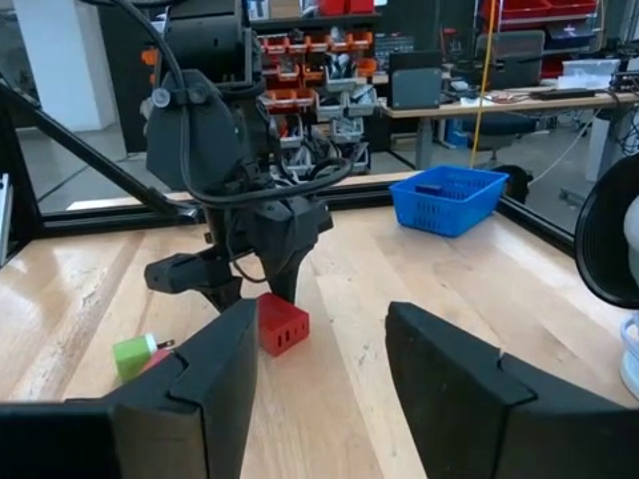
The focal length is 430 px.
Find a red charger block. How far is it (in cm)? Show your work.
Pixel: (284, 319)
Opposite edges: (282, 299), (285, 350)
Size in pixels = sqrt((285 - 282)^2 + (350 - 299)^2) = 51 px
Actual size: about 4.7 cm
Distance from the camera = focal length * actual size / size in pixels = 430 * 4.7 / 51 = 39.6 cm
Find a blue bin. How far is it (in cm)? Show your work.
Pixel: (446, 210)
Opposite edges: (393, 194), (494, 207)
Size in pixels = sqrt((494 - 393)^2 + (207 - 194)^2) = 102 px
Actual size: about 14.6 cm
Distance from the camera = focal length * actual size / size in pixels = 430 * 14.6 / 102 = 61.5 cm
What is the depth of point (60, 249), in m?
0.636
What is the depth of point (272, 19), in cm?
204.8
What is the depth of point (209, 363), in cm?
7.0
